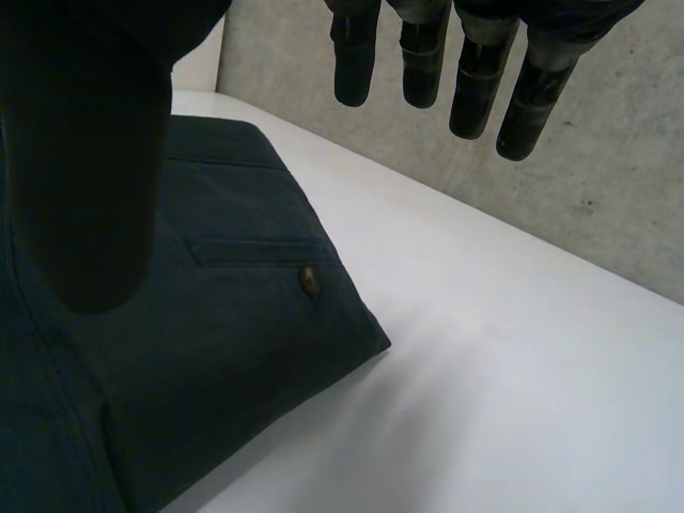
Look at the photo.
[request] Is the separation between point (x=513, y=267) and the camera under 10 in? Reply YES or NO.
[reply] NO
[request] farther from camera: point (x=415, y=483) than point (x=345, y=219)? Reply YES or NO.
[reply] NO
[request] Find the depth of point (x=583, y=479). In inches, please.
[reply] 9.7 in
